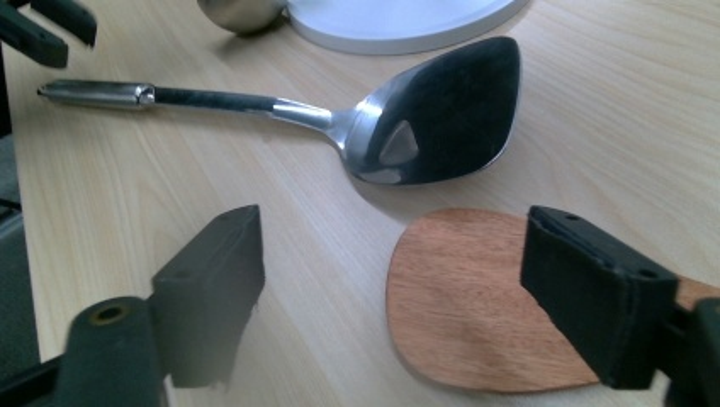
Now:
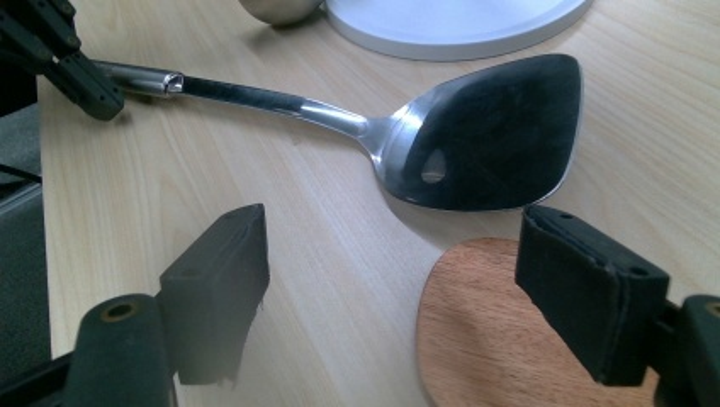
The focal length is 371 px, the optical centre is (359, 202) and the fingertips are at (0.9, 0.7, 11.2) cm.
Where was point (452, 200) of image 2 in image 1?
[412, 177]
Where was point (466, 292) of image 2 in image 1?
[430, 259]
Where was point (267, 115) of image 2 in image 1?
[238, 117]
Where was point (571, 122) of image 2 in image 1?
[512, 96]
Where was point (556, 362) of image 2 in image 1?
[514, 312]
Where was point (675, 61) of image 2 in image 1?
[610, 38]
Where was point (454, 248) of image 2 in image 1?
[417, 220]
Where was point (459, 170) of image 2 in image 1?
[417, 149]
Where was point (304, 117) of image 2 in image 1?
[274, 116]
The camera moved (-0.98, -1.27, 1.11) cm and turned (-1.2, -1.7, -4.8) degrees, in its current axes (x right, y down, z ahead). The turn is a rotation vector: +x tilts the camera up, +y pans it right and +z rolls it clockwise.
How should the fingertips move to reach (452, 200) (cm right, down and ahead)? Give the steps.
In image 1: (412, 177)
Lens distortion: small
With the camera's turn undone = (412, 177) rotated by (1.2, 1.7, 4.8) degrees = (426, 174)
Disparity in x = 426 - 452 = -26 px
Pixels from centre = 426 - 359 = 67 px
Depth = (focal length · move right - pixels from centre · move ahead) / disparity = (371 · (-0.98) - 67 · 1.11) / (-26) = (-363.58 - 74.37) / (-26) = -437.95 / (-26) = 16.8 cm
Right of the camera = (x - centre x) · depth / focal length = (452 - 359) · 16.8 / 371 = 4.2 cm
Down from the camera = (y - centre y) · depth / focal length = (200 - 202) · 16.8 / 371 = -0.1 cm
From the fingertips = (right, down, depth) - fingertips = (4.2, -0.1, 16.8) - (0.9, 0.7, 11.2) = (3.3, -0.8, 5.6) cm
Is that point where the fingertips would close? no
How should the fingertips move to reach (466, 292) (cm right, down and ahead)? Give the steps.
In image 1: (430, 259)
Lens distortion: small
With the camera's turn undone = (430, 259) rotated by (1.2, 1.7, 4.8) degrees = (437, 258)
Disparity in y = 258 - 292 = -34 px
Pixels from centre = 258 - 202 = 56 px
Depth = (focal length · move down - pixels from centre · move ahead) / disparity = (371 · (-1.27) - 56 · 1.11) / (-34) = (-471.17 - 62.16) / (-34) = -533.33 / (-34) = 15.7 cm
Right of the camera = (x - centre x) · depth / focal length = (466 - 359) · 15.7 / 371 = 4.5 cm
Down from the camera = (y - centre y) · depth / focal length = (292 - 202) · 15.7 / 371 = 3.8 cm
From the fingertips = (right, down, depth) - fingertips = (4.5, 3.8, 15.7) - (0.9, 0.7, 11.2) = (3.6, 3.1, 4.5) cm
Is that point where the fingertips would close? no
